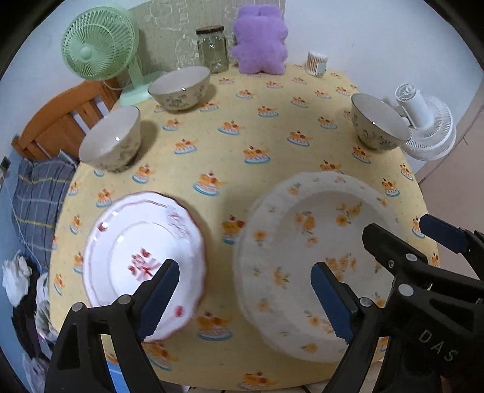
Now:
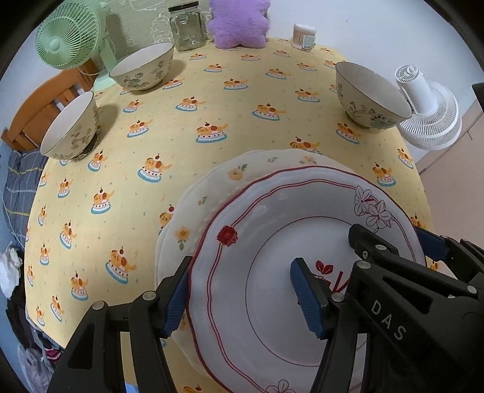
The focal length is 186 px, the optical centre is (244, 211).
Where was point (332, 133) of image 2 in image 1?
[349, 155]
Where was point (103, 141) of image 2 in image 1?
[146, 156]
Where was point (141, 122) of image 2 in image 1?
[187, 141]
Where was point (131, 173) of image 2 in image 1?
[186, 187]
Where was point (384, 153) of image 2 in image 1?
[389, 169]
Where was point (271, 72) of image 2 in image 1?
[295, 100]
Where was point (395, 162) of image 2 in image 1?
[398, 176]
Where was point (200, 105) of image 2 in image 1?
[241, 130]
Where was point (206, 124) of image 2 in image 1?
[251, 147]
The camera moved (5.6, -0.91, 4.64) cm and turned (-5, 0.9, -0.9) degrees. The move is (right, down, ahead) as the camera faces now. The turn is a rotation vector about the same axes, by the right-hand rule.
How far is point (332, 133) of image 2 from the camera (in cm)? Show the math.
Match in image 1: (349, 155)
Lens distortion: too large to triangulate
Estimated depth ~ 21.2 cm
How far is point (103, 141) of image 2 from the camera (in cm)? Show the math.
Match in image 1: (146, 156)
Lens distortion: too large to triangulate
Estimated depth ~ 21.9 cm
